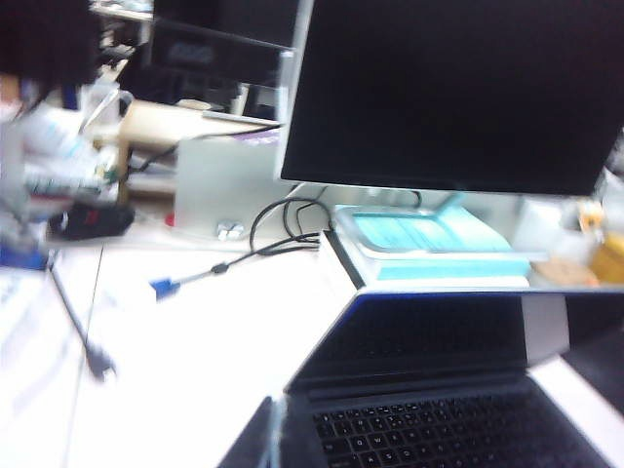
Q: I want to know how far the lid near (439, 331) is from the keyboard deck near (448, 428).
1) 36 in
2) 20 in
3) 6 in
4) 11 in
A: 3) 6 in
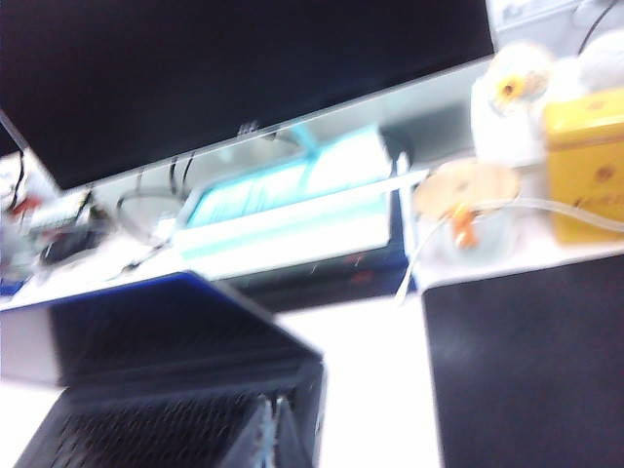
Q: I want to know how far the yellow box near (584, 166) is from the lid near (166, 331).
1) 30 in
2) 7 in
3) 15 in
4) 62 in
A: 3) 15 in
